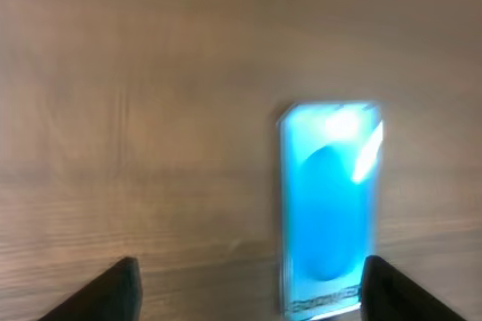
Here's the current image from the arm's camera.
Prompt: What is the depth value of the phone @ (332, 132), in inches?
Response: Approximately 9.9 in.

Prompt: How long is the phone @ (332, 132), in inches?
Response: Approximately 6.0 in.

